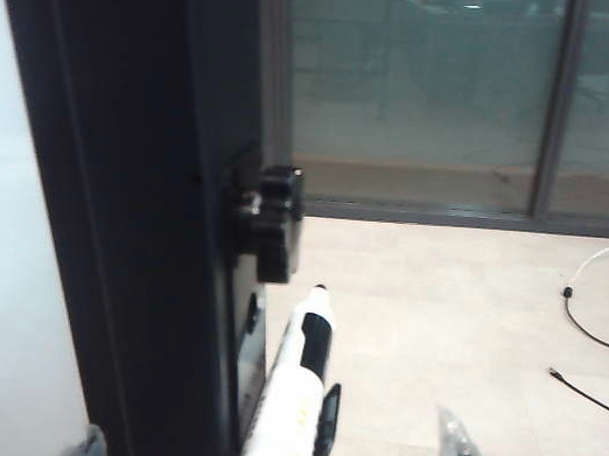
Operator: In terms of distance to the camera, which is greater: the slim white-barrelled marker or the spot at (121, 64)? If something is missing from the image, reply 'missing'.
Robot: slim white-barrelled marker
